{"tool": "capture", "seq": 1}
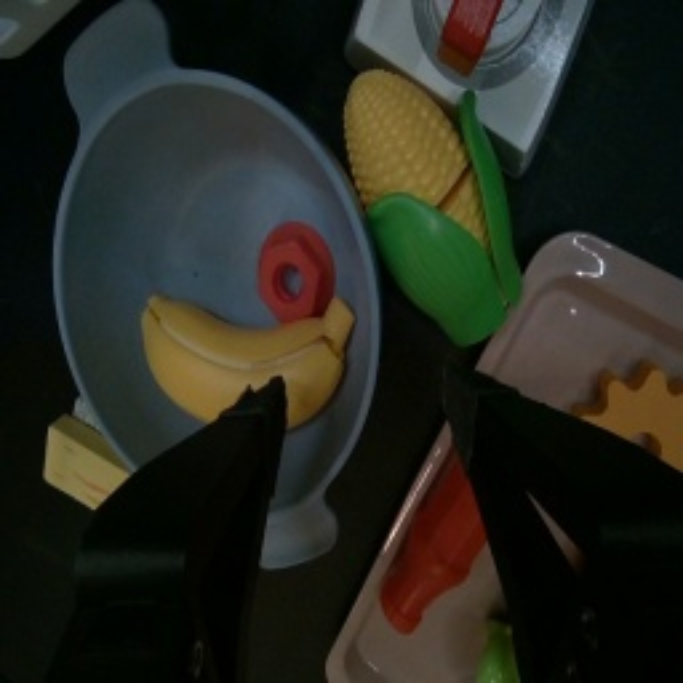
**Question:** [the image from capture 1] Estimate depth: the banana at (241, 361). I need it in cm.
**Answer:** ~17 cm

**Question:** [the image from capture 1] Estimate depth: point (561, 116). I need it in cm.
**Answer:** ~16 cm

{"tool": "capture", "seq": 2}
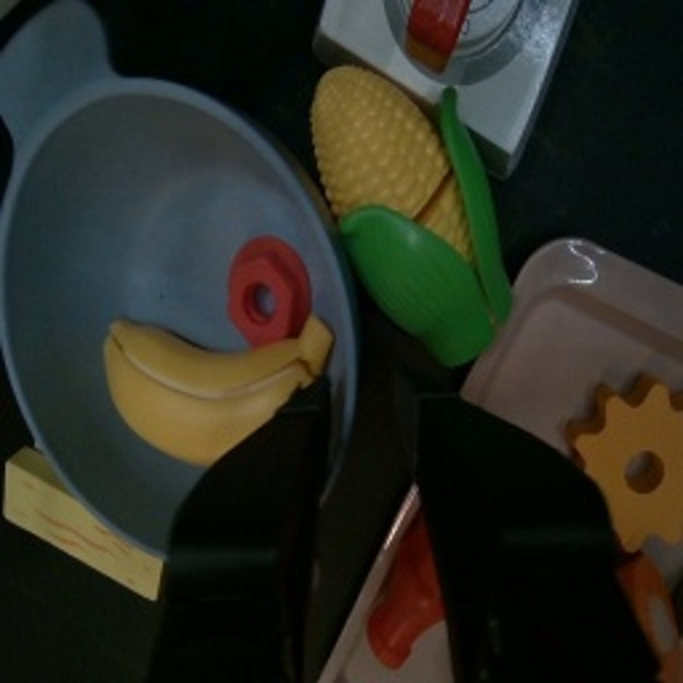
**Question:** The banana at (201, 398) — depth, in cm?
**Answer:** ~16 cm

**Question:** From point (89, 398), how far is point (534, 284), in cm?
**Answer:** ~18 cm

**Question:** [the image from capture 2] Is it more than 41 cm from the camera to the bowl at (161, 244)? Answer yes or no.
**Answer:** No

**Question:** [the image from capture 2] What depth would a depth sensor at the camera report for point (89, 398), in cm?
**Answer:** ~17 cm

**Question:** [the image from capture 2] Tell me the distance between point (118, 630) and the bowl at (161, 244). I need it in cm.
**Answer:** ~18 cm

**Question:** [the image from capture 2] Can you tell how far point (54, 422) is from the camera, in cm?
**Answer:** ~16 cm

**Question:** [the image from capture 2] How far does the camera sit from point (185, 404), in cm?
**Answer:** ~16 cm

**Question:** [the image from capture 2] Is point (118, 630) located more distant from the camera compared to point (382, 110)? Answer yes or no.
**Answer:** Yes

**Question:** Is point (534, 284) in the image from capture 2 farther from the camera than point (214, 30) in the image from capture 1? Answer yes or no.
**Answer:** No

